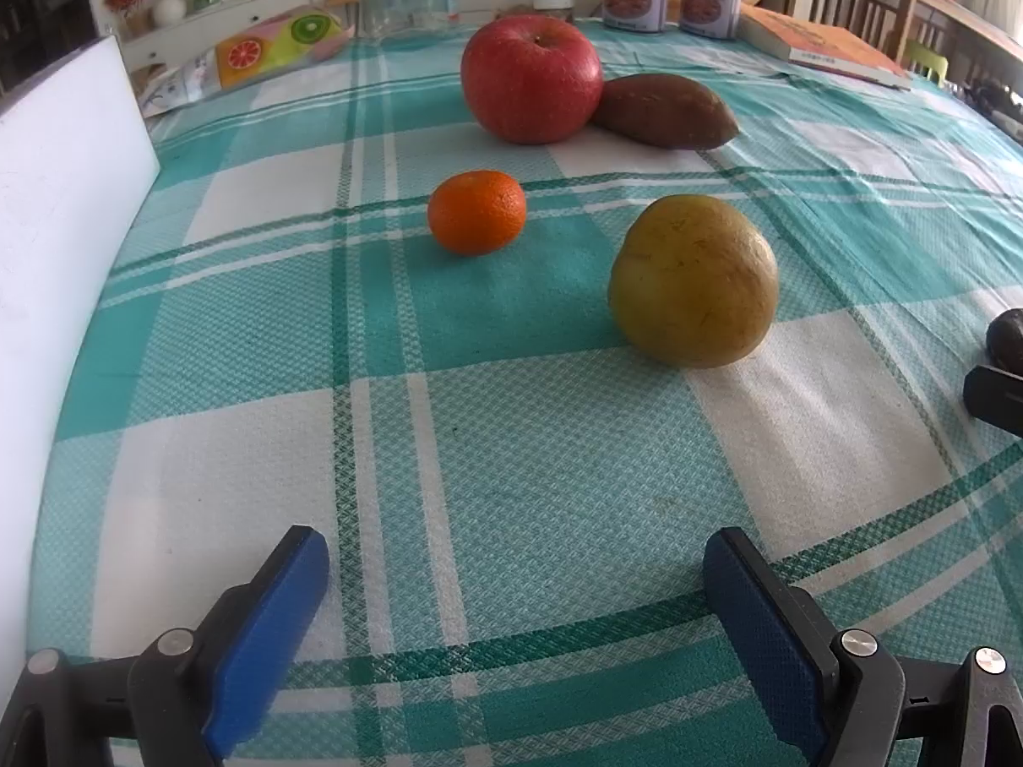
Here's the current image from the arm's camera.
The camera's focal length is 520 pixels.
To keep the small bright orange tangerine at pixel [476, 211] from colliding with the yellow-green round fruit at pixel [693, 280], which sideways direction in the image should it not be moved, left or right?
Right.
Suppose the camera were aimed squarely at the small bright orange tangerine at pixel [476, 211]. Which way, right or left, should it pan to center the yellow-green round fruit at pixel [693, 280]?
Right.
